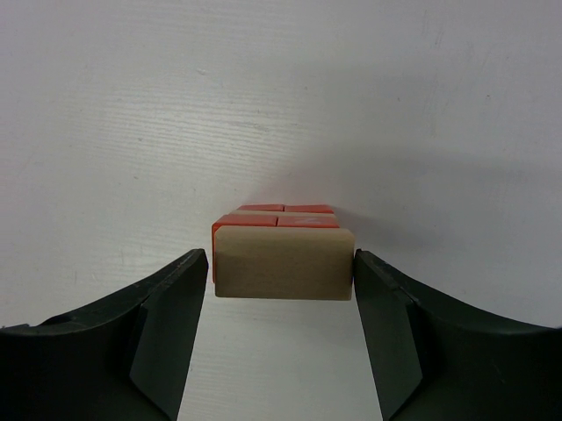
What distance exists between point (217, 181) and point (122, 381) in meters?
0.165

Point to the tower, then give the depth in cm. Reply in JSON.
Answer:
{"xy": [281, 254], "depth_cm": 14.2}

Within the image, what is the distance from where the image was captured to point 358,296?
0.139 metres

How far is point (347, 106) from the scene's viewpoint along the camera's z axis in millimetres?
220

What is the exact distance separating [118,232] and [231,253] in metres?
0.131

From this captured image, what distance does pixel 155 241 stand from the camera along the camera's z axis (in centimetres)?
23.7

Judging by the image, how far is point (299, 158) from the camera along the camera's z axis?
225 mm

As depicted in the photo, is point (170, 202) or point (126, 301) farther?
point (170, 202)

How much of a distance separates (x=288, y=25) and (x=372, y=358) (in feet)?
0.635

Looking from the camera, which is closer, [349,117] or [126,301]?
[126,301]

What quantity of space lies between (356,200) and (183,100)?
130 millimetres

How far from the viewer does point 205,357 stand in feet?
0.811

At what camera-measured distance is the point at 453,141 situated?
0.220 meters

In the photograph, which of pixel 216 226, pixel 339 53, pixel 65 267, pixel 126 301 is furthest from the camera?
pixel 65 267

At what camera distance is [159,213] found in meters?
0.234

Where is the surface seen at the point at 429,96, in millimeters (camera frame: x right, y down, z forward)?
(96, -71, 217)

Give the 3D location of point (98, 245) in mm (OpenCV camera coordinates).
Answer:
(-124, 25, 239)

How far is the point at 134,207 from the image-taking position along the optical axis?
0.768 feet
